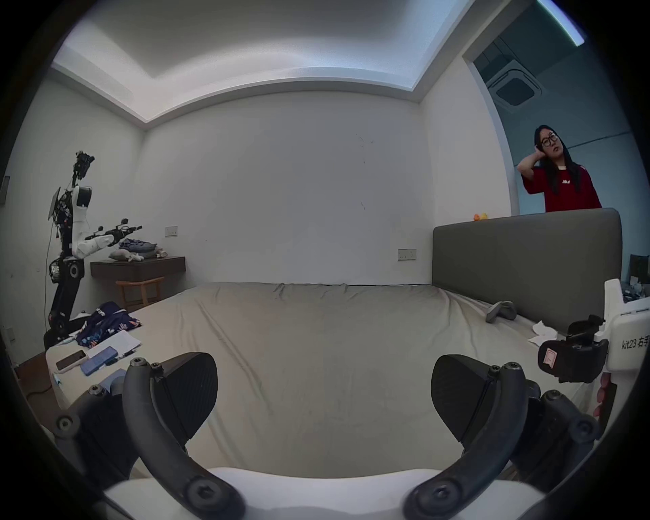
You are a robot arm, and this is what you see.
the spot at pixel (345, 111) depth ... 1.40 m.
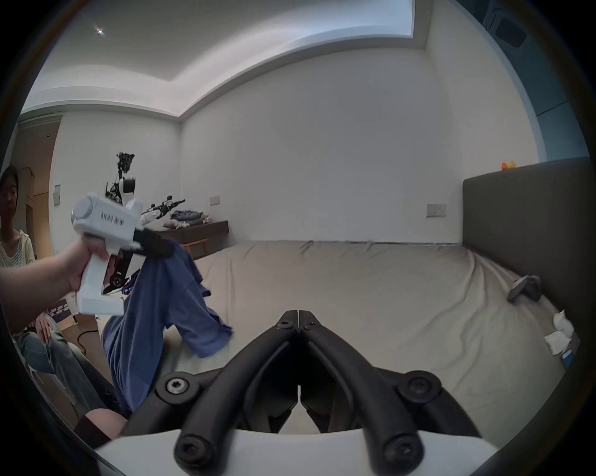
the spot at pixel (183, 229) depth ... 1.33 m.
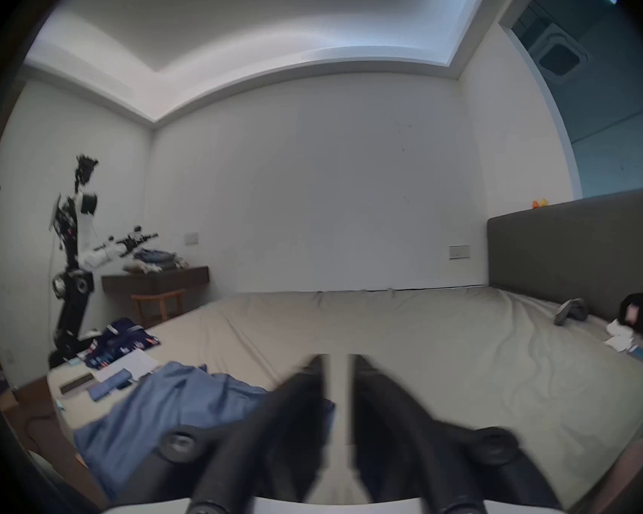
the spot at pixel (249, 165) depth ... 1.54 m.
